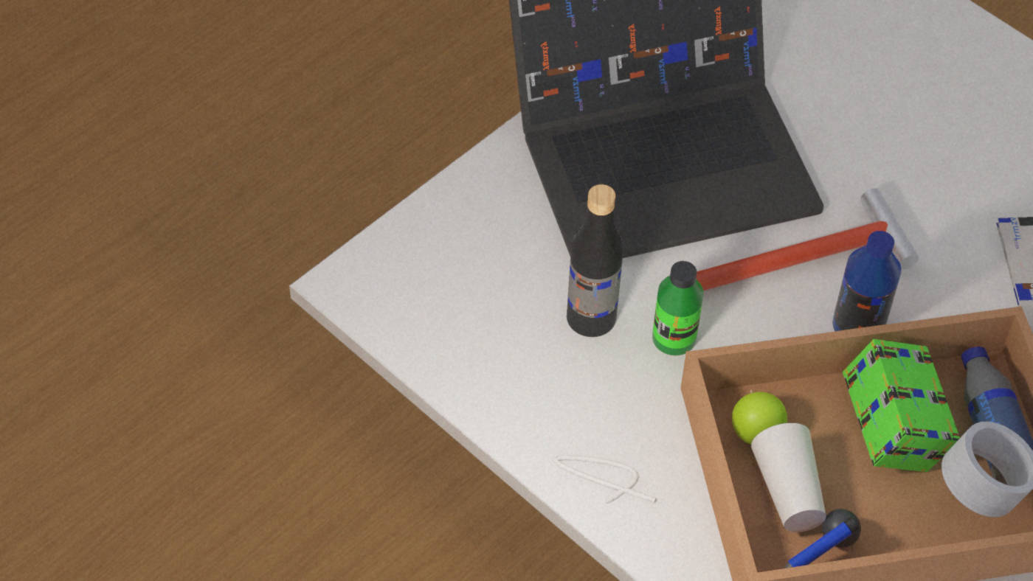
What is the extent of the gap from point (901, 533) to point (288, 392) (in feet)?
4.103

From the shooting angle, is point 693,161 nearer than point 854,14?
Yes

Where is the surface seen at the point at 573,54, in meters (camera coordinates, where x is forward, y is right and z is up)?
(2.518, 0.072, 0.296)

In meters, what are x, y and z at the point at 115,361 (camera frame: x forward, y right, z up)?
(3.218, -0.644, -0.114)

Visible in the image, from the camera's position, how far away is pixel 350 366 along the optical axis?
322.1 centimetres

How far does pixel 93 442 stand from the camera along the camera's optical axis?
3126 millimetres

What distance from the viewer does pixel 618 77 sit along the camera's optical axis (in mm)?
2550

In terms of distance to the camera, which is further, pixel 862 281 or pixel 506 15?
pixel 506 15

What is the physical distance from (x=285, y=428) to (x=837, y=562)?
1247mm

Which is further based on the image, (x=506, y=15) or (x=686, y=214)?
(x=506, y=15)

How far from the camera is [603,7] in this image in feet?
8.197

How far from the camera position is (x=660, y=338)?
235.1 centimetres

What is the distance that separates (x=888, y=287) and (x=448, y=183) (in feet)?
1.877

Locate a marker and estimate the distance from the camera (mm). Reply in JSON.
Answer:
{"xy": [824, 544], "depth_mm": 2166}

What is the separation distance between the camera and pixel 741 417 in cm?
225.5

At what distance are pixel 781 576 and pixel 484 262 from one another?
57.1cm

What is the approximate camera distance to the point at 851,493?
2.256m

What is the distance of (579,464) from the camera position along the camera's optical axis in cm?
227.5
